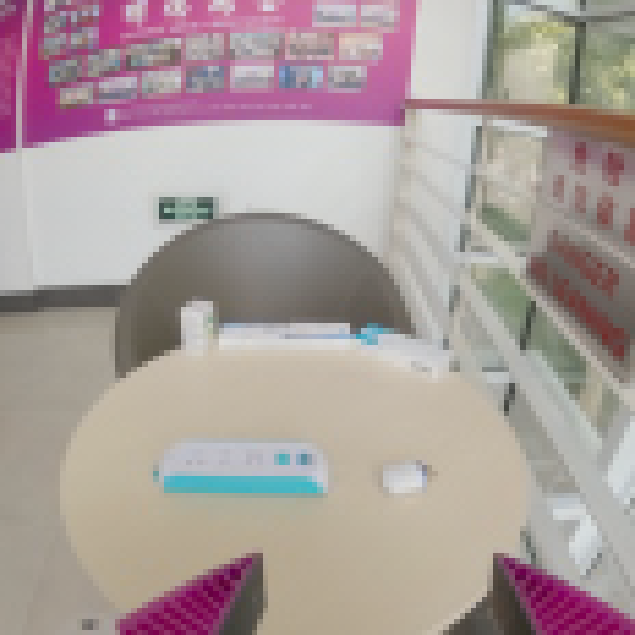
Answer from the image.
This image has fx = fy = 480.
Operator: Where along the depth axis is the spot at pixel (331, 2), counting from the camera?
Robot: About 205 centimetres
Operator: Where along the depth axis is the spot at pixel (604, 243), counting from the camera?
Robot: About 58 centimetres
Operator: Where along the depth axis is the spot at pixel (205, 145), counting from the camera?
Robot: About 241 centimetres
